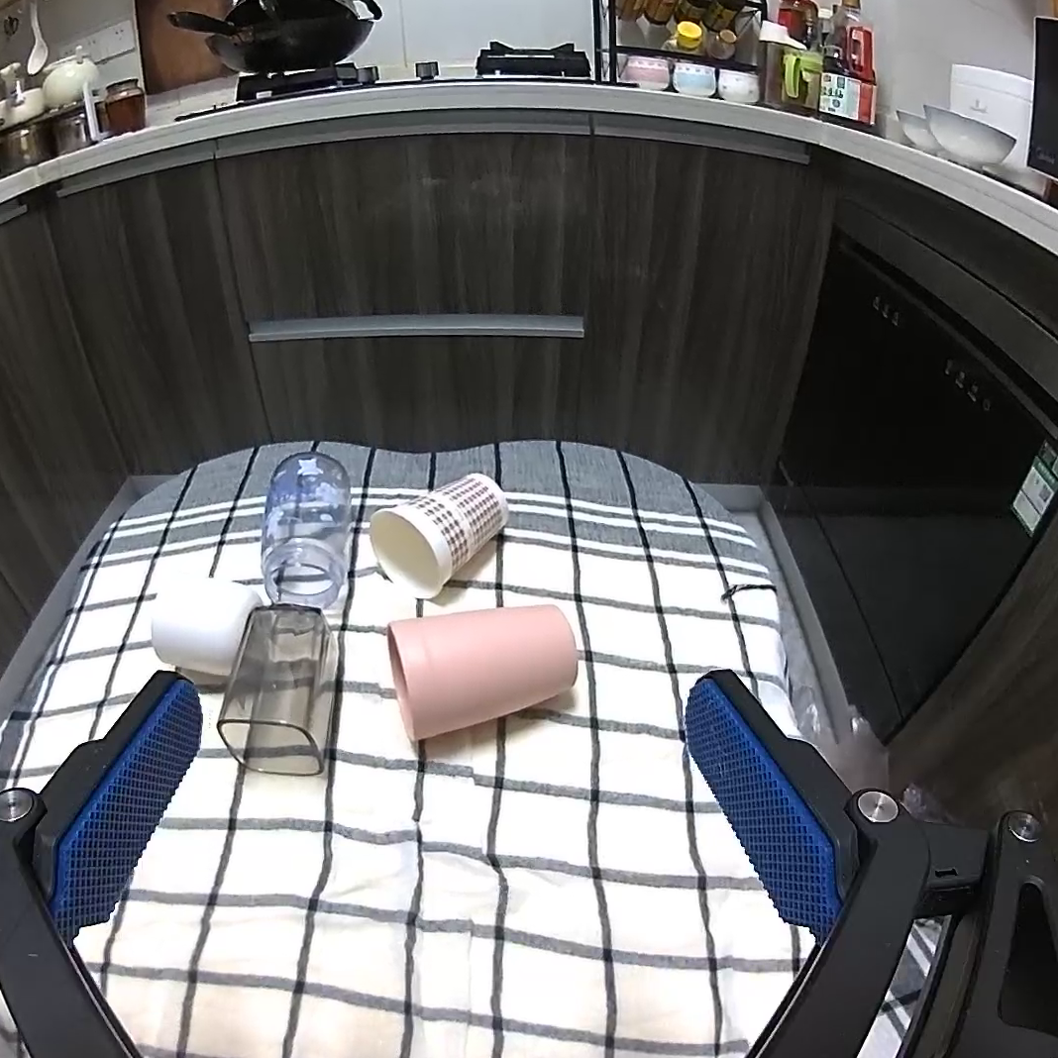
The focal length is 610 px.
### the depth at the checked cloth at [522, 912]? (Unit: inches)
~10.6 in.

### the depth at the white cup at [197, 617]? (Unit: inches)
~14.5 in.

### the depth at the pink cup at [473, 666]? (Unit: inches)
~13.1 in.

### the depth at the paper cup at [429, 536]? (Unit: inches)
~16.4 in.

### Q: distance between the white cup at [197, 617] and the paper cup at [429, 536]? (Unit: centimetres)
~16.6 cm.

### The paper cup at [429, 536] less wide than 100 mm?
Yes.

